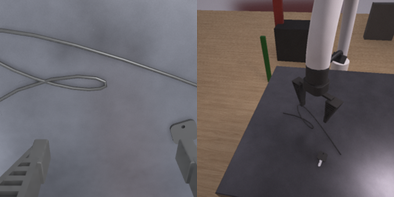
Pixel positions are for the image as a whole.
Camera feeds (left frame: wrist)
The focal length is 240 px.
Depth-wise, along the approach, the key located at (183, 131) lies in front of the fingers by 0.084m.
Lining my fingers up with the key located at (183, 131) takes a sideways move of 0.079m to the right.
